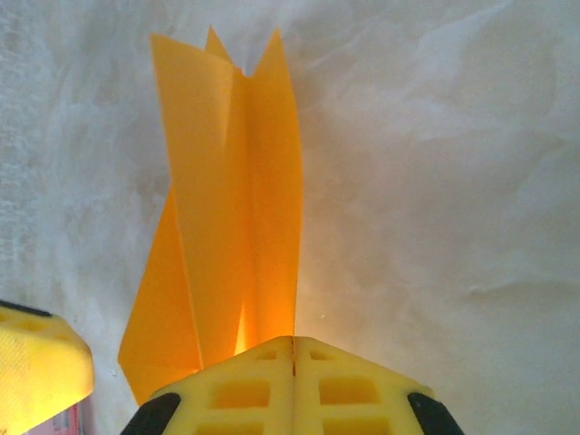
The z-distance from the camera to the point at (547, 225) is 7.6 centimetres.
Seen from the camera, the point at (510, 51) lies at a depth of 8.0 centimetres.
Seen from the camera, the point at (207, 127) lies at a depth of 10.3 centimetres.
Of the two, the point at (517, 47) and the point at (59, 219), the farther is the point at (59, 219).
The depth of the point at (522, 93) is 7.9 centimetres.
In this image, the depth of the point at (241, 338) is roughly 11.1 centimetres.
